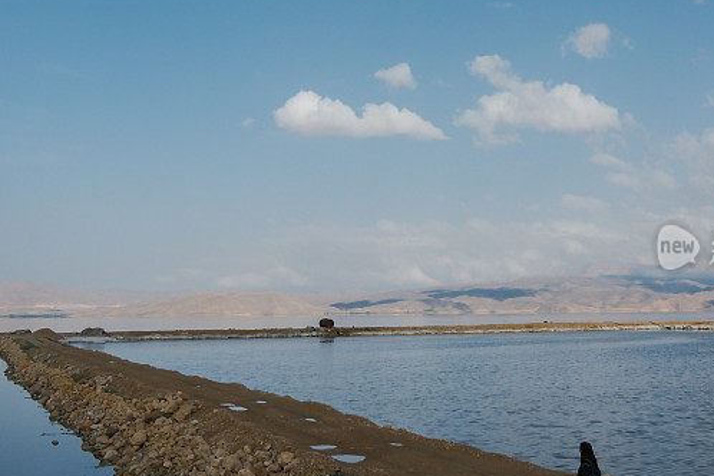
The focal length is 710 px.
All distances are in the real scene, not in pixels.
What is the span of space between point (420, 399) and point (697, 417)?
52.5ft

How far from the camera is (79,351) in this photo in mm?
74137

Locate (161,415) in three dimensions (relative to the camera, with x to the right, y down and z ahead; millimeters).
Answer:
(-8145, 7459, 30299)

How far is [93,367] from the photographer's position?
5123 cm

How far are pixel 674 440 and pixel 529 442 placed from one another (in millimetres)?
6024

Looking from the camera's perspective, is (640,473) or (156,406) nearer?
(640,473)

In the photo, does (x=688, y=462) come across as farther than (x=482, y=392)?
No

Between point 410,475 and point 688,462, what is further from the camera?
point 688,462

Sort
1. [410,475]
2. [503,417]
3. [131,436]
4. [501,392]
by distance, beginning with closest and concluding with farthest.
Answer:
[410,475], [131,436], [503,417], [501,392]

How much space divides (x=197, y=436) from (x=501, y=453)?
1105 centimetres

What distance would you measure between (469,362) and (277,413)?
147 feet

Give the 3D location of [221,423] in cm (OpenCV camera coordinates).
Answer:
(-500, 695, 2677)

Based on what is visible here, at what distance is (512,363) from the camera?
69.3m

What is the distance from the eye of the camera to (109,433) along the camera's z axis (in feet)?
104

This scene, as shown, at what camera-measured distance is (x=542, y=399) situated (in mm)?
41868

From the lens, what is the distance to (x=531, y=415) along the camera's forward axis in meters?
36.0

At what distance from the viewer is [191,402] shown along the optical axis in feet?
102

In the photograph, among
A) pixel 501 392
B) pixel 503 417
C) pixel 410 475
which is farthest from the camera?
pixel 501 392

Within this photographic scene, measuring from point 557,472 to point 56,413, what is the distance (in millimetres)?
29133

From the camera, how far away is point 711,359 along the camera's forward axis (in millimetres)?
71513

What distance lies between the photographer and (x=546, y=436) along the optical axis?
30107 millimetres

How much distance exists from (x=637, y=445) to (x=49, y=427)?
90.7 feet

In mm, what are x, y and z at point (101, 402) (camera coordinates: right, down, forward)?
(-13167, 8548, 37632)
